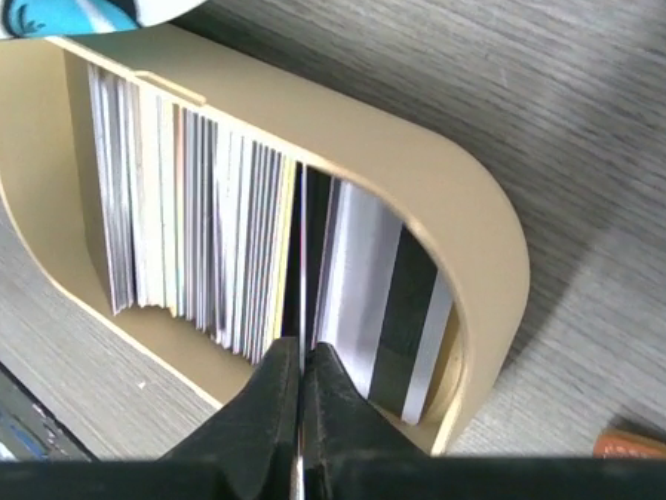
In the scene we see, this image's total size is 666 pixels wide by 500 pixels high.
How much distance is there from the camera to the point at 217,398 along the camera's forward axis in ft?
0.674

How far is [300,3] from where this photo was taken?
178mm

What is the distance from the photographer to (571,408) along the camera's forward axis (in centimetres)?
17.7

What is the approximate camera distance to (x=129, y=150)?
0.190 m

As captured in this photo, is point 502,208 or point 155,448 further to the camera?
point 155,448

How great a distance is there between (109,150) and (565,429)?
15.4 centimetres

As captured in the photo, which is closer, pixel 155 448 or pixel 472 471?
pixel 472 471

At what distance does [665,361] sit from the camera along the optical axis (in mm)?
156

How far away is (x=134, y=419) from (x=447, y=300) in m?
0.246

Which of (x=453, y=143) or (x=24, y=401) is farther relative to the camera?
(x=24, y=401)

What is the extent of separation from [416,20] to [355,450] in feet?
0.374

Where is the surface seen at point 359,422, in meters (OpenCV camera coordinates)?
(0.004, 0.025, 0.093)

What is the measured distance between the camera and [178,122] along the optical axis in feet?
0.597

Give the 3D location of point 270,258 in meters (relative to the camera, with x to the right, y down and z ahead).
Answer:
(-0.018, 0.003, 0.186)

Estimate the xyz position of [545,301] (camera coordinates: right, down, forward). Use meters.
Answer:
(0.056, 0.014, 0.170)

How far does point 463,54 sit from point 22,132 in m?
0.161

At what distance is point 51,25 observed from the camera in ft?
0.465

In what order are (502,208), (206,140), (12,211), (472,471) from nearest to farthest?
(472,471) < (502,208) < (206,140) < (12,211)

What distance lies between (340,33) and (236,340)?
101 mm

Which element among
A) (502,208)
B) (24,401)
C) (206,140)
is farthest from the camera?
(24,401)

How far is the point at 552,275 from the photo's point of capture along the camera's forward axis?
0.165 metres

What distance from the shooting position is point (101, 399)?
1.222 ft
